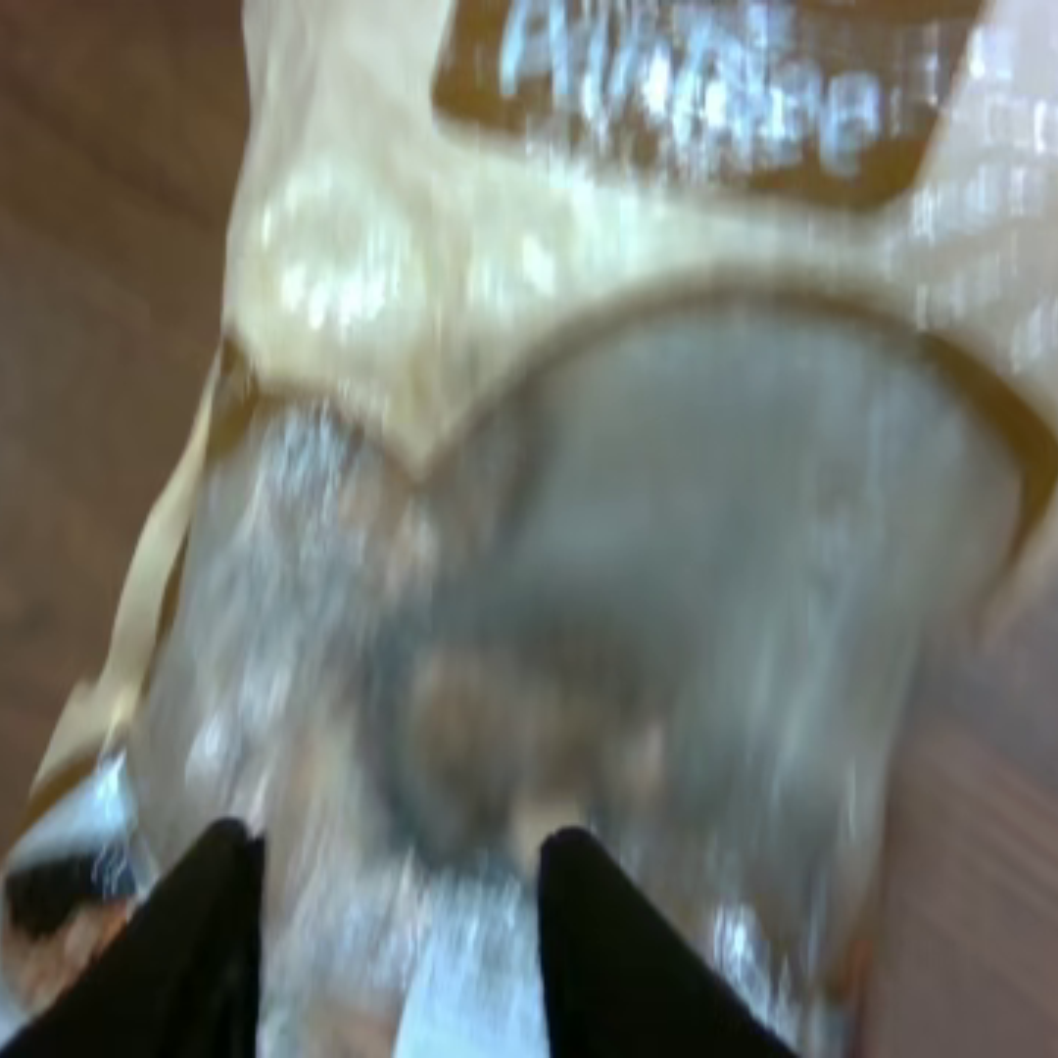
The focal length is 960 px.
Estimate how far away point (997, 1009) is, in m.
0.136
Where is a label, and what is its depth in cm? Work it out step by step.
Position in the image: (762, 98)
Opposite edges: (436, 105), (941, 105)
Span in pixels = 941 - 436 = 505 px
True span: about 6.8 cm
Depth = focal length * true span / span in pixels = 960 * 6.8 / 505 = 12.9 cm
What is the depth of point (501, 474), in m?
0.138
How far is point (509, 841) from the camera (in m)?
0.135
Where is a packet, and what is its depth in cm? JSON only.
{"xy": [742, 295], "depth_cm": 13.3}
